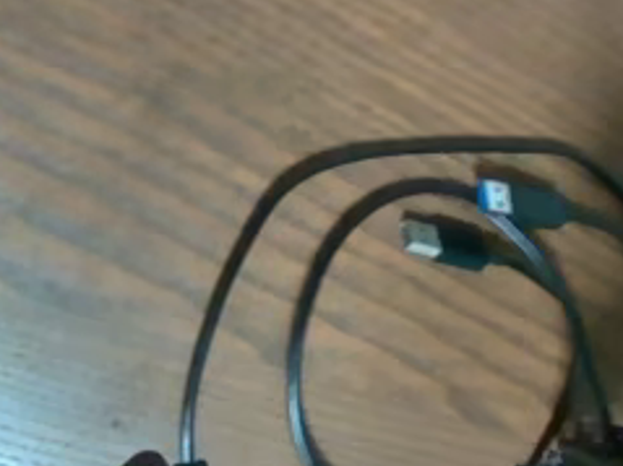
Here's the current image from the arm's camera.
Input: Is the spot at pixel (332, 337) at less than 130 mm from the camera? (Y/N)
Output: N.
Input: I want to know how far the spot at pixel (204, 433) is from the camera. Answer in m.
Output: 0.300
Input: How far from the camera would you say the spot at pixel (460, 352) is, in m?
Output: 0.331
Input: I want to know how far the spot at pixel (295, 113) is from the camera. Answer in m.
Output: 0.287
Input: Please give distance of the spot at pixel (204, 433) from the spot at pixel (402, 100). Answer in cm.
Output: 13.6
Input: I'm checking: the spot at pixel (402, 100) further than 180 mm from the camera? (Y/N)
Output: Y.
